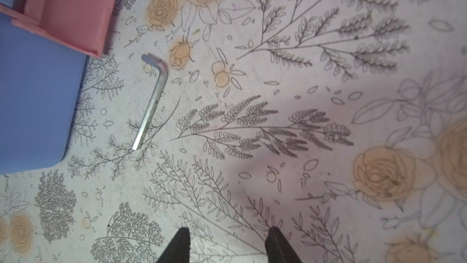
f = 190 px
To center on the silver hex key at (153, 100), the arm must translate left.
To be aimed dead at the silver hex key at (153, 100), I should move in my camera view up.
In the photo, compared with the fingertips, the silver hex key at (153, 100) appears higher.
